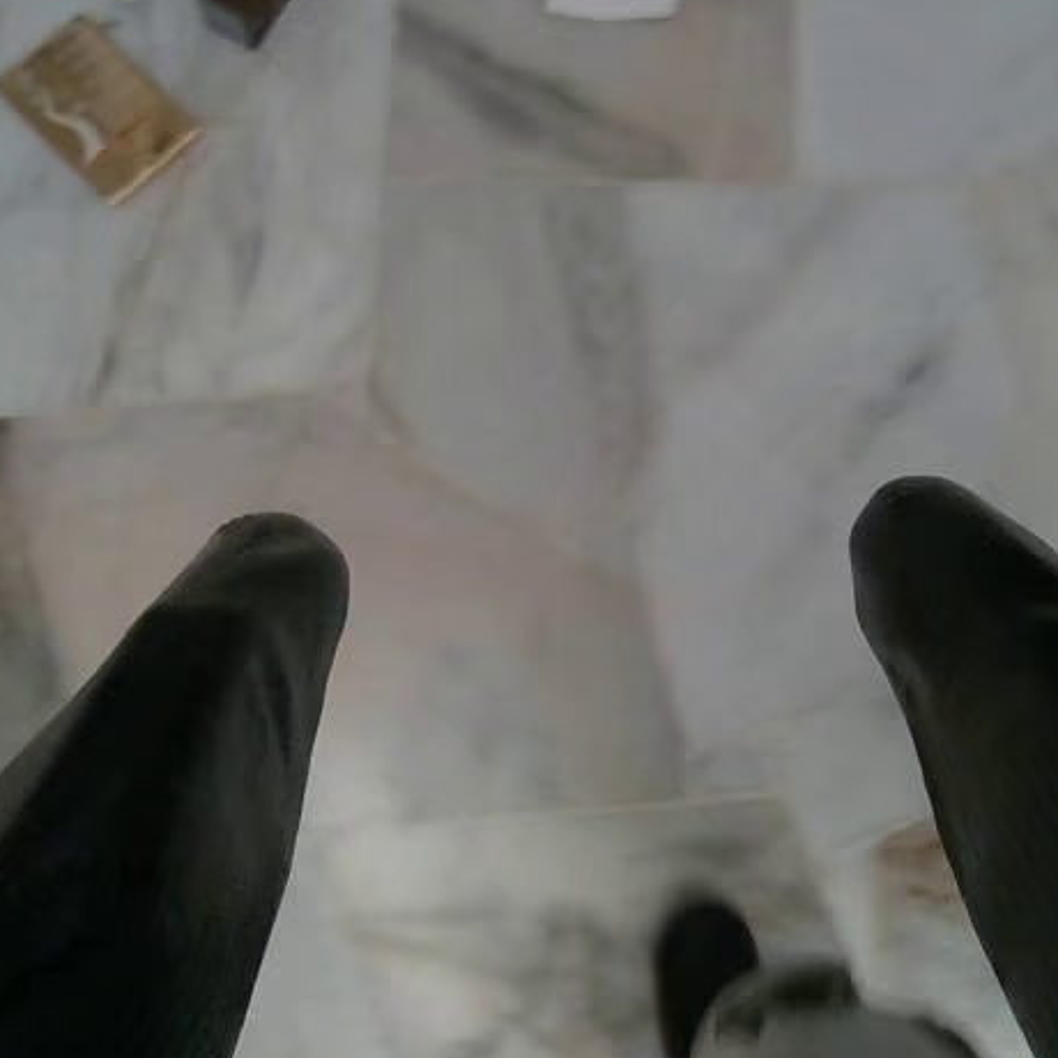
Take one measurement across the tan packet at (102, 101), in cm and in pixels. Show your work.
Physical size ≈ 8.7 cm
Endpoints: (55, 149), (136, 67)
Size in pixels = √((136 − 55)² + (149 − 67)²) = 115 px
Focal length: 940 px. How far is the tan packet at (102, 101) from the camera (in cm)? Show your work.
Depth = focal length × physical size ÷ size in pixels = 940 × 8.7 ÷ 115 = 71.1 cm
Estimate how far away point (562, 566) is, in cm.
66.5
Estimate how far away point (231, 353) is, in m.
0.68
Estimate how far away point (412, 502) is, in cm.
67.0
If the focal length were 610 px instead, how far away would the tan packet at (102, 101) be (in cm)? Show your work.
Depth = focal length × physical size ÷ size in pixels = 610 × 8.7 ÷ 115 = 46.1 cm
